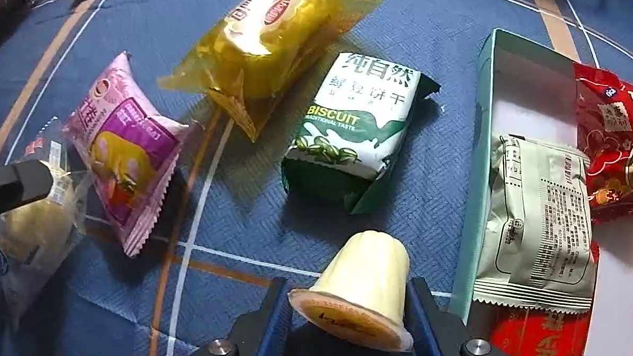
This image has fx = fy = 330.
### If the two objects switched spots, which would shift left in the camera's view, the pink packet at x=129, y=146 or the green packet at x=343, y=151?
the green packet

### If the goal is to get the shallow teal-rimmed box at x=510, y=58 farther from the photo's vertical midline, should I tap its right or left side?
left

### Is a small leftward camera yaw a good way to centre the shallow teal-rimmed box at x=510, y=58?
no

